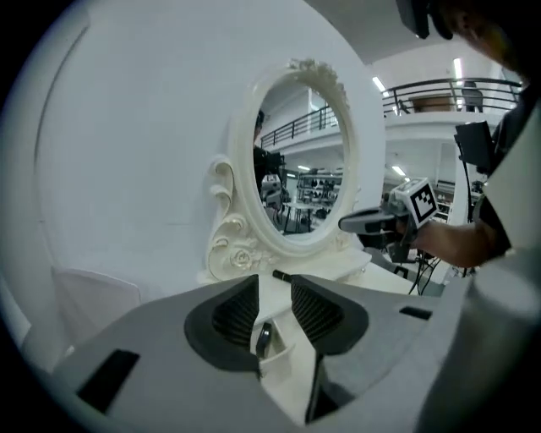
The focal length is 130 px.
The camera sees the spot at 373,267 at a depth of 57 cm.
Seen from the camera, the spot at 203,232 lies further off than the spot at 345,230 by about 8 cm.
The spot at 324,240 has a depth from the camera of 48 cm.
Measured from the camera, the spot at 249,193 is 29 cm away.
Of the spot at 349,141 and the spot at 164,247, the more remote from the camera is the spot at 349,141.
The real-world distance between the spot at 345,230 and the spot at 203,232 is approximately 33 cm.
